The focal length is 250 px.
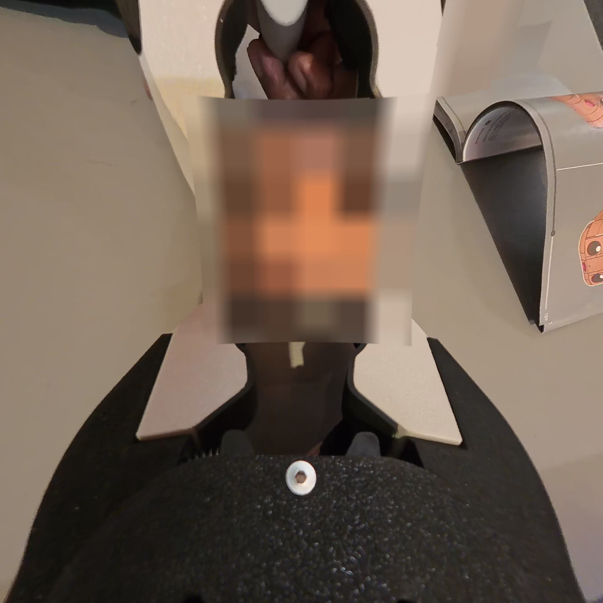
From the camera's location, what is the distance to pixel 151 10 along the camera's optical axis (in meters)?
0.072

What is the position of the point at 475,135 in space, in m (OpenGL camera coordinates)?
(0.124, 0.118, -0.180)

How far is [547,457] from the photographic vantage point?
0.147 metres

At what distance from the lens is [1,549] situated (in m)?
0.107

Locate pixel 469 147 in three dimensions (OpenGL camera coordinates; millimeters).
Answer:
(123, 113, -186)

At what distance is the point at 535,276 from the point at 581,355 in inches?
2.29

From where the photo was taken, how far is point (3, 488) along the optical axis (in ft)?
0.367

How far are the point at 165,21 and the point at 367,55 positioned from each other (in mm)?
61

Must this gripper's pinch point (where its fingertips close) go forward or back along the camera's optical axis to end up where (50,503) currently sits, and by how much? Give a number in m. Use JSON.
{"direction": "back", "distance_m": 0.096}

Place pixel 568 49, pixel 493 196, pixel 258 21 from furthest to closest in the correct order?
pixel 568 49 → pixel 493 196 → pixel 258 21

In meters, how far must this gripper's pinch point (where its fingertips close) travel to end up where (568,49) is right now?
0.371

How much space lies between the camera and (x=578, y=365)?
0.539 ft

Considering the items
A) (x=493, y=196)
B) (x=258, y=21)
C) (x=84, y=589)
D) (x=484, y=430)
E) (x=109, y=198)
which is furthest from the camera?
(x=493, y=196)

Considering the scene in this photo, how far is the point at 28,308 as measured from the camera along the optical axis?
13.1cm

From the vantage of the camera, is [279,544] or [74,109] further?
[74,109]

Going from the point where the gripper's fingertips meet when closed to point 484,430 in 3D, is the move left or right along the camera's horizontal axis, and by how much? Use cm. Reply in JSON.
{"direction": "right", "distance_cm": 4.6}

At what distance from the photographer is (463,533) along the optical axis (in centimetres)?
4.3

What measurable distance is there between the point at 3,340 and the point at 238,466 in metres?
0.156

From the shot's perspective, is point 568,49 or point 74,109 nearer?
point 74,109

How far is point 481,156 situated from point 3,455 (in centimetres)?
33.6

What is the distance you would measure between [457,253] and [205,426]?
18.3 cm

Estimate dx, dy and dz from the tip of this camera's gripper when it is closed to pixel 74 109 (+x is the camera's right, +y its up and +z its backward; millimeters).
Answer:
(-146, 115, -19)

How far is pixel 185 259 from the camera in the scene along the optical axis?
149 millimetres

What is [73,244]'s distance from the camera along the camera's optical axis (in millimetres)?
142

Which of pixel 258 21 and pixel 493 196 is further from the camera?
pixel 493 196

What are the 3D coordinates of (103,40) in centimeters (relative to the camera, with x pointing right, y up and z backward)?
(-14.0, 18.4, -17.9)

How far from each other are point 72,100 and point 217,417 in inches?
8.96
